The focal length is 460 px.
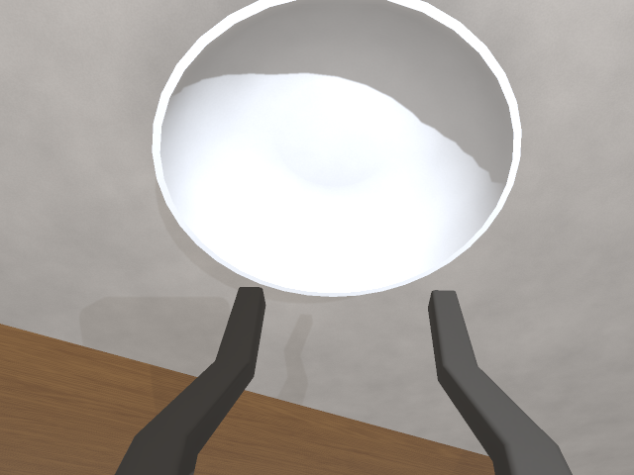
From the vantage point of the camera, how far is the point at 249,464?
2467 mm

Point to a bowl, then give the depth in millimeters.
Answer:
[336,142], 218 millimeters

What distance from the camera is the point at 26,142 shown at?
0.736 ft

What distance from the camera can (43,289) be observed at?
0.297 meters

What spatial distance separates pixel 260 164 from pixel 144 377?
1864 mm

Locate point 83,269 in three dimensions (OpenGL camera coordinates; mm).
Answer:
(-140, -19, -284)

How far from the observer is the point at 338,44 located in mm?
184

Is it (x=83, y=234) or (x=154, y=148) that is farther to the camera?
(x=83, y=234)

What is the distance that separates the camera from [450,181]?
8.57 inches

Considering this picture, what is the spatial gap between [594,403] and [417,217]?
304 mm

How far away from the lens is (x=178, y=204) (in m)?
0.201

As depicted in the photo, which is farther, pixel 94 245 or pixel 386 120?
pixel 94 245

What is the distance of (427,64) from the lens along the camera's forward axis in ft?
0.603

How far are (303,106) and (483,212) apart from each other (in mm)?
94

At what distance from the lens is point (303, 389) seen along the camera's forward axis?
382mm

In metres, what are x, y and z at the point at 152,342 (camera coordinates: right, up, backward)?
(-0.118, -0.076, -0.337)

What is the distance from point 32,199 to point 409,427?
0.361 metres

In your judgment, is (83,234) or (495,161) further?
(83,234)
